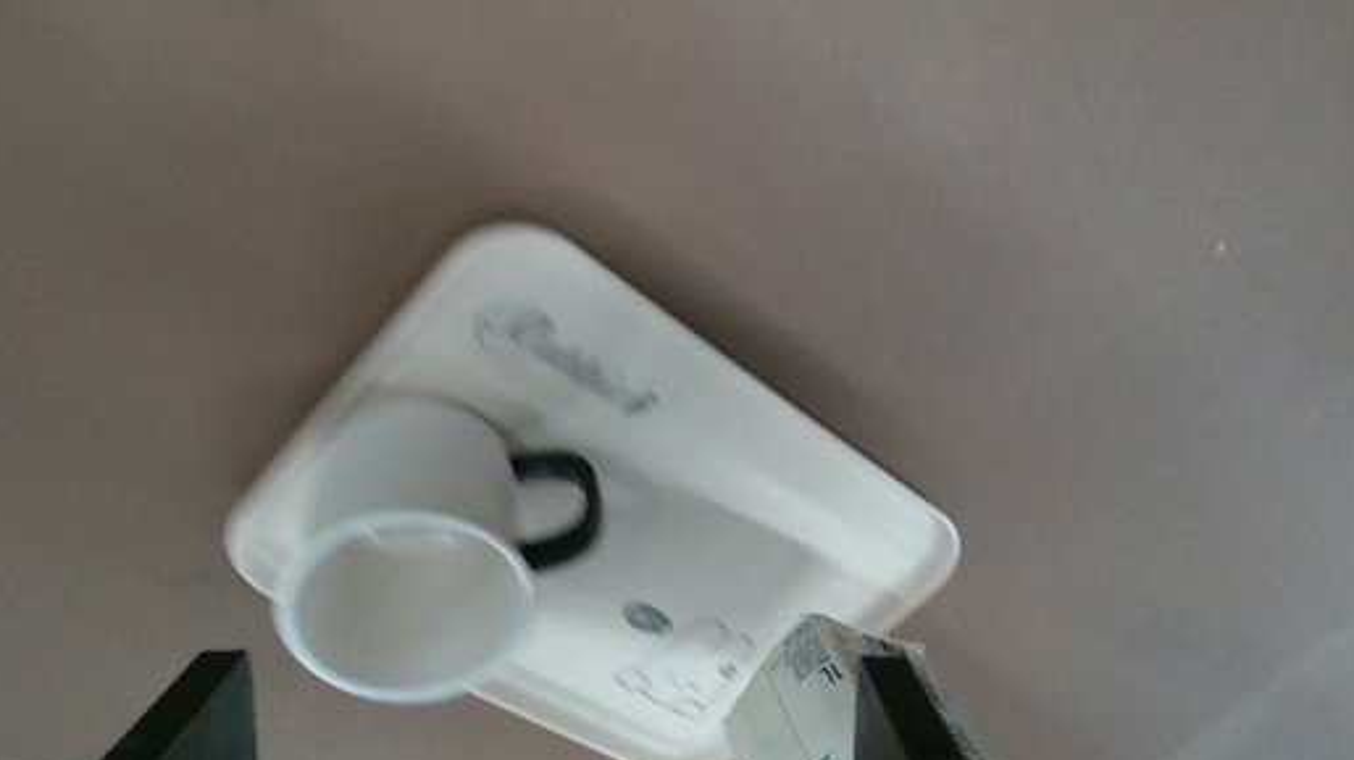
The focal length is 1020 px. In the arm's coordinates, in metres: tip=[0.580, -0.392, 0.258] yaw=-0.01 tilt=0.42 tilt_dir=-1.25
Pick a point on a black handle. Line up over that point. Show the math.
Black handle: at (548, 464)
Where the gripper would land: (490, 174)
Error right in the image ~ 0.014 m
Error up in the image ~ -0.136 m
Image right, in the arm's axes = (cos(yaw), sin(yaw)) = (cos(-0.01), sin(-0.01)) = (1.000, -0.010)
Image up, in the arm's axes = (-sin(yaw), cos(yaw)) = (0.010, 1.000)
Move = error right * image right + error up * image up = 0.014 * (1.000, -0.010) + (-0.136) * (0.010, 1.000) = (0.013, -0.136) m
New position = tip + move = (0.580, -0.392) + (0.013, -0.136) = (0.593, -0.528) m
Distance to move = sqrt(0.013**2 + (-0.136)**2) = 0.137 m
Lined up to begin with (within 0.02 m)? 0.137 >= 0.02, so no
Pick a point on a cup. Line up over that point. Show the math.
Cup: at (403, 595)
Where the gripper would land: (490, 174)
Error right in the image ~ -0.052 m
Error up in the image ~ -0.174 m
Image right, in the arm's axes = (cos(yaw), sin(yaw)) = (cos(-0.01), sin(-0.01)) = (1.000, -0.010)
Image up, in the arm's axes = (-sin(yaw), cos(yaw)) = (0.010, 1.000)
Move = error right * image right + error up * image up = -0.052 * (1.000, -0.010) + (-0.174) * (0.010, 1.000) = (-0.054, -0.173) m
New position = tip + move = (0.580, -0.392) + (-0.054, -0.173) = (0.526, -0.565) m
Distance to move = sqrt((-0.054)**2 + (-0.173)**2) = 0.181 m
Lined up to begin with (within 0.02 m)? 0.181 >= 0.02, so no
